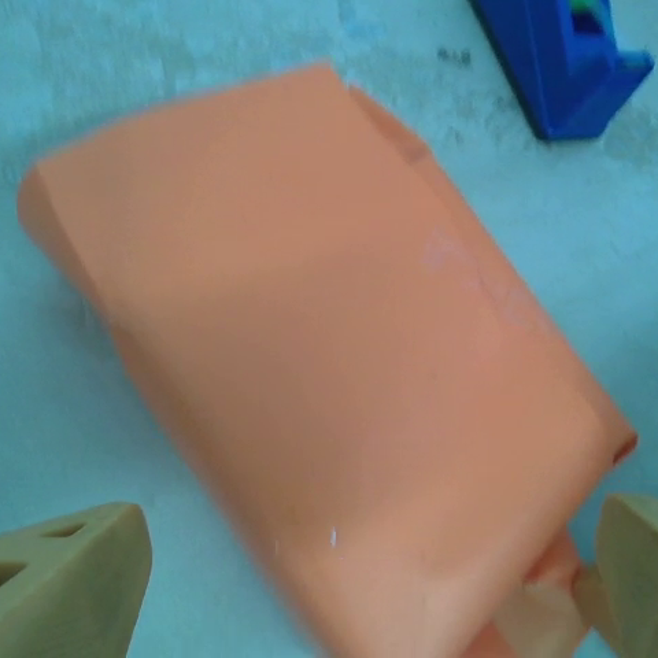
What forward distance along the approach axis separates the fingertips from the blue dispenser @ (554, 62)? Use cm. about 33 cm
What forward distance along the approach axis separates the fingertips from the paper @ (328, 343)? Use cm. about 9 cm
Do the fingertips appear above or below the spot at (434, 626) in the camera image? above
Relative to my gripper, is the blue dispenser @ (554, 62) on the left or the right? right
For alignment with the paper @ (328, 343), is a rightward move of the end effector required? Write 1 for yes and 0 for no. 0
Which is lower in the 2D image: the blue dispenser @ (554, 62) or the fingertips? the fingertips
